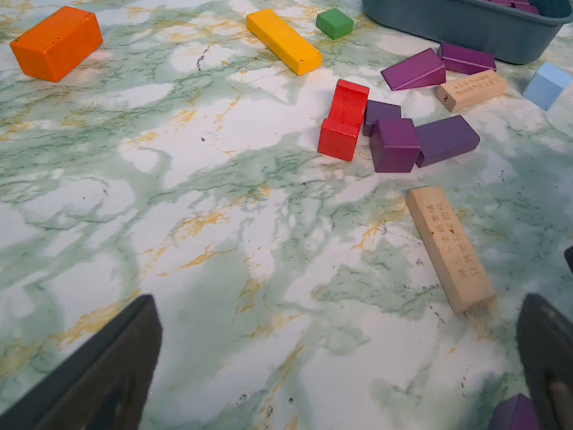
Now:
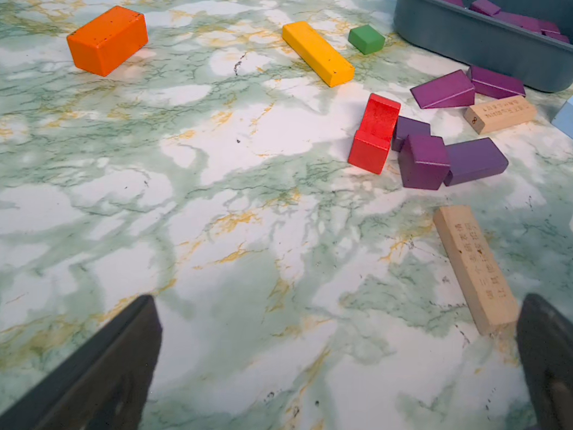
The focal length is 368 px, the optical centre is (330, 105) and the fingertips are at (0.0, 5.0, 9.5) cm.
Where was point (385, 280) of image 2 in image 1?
[358, 268]
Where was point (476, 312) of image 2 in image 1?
[450, 291]
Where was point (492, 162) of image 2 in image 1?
[463, 140]
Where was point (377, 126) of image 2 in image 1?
[346, 113]
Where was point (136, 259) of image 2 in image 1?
[96, 272]
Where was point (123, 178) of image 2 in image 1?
[80, 188]
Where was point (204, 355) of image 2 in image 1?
[172, 364]
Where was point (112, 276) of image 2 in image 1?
[71, 292]
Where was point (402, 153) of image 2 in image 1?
[373, 138]
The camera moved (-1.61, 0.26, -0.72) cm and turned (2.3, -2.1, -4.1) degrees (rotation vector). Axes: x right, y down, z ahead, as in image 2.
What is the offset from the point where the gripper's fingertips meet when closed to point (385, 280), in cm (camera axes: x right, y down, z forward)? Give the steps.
Match in image 1: (358, 268)
Lens distortion: small
With the camera's turn undone = (358, 268) rotated by (-2.3, 2.1, 4.1) degrees = (360, 289)
Shift in x = 360 − 385 = -25 px
Pixels from centre = 360 − 330 = 30 px
Depth = (focal length × move right − pixels from centre × move ahead) / shift = (368 × (-1.61) − 30 × (-0.72)) / (-25) = (-592.48 − (-21.6)) / (-25) = -570.88 / (-25) = 22.8 cm
Right of the camera ≈ 3.4 cm
Down from the camera ≈ 10.2 cm
From the fingertips = (right, down, depth) − fingertips = (3.4, 10.2, 22.8) − (0.0, 5.0, 9.5) = (3.4, 5.2, 13.3) cm
Would the fingertips close on that exact spot? no
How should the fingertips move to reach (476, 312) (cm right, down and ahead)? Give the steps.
Match in image 1: (450, 291)
Lens distortion: small
With the camera's turn undone = (450, 291) rotated by (-2.3, 2.1, 4.1) degrees = (453, 321)
Shift in x = 453 − 476 = -23 px
Pixels from centre = 453 − 330 = 123 px
Depth = (focal length × move right − pixels from centre × move ahead) / shift = (368 × (-1.61) − 123 × (-0.72)) / (-23) = (-592.48 − (-88.56)) / (-23) = -503.92 / (-23) = 21.9 cm
Right of the camera ≈ 8.7 cm
Down from the camera ≈ 11.6 cm
From the fingertips = (right, down, depth) − fingertips = (8.7, 11.6, 21.9) − (0.0, 5.0, 9.5) = (8.7, 6.6, 12.4) cm
Would the fingertips close on that exact spot? no
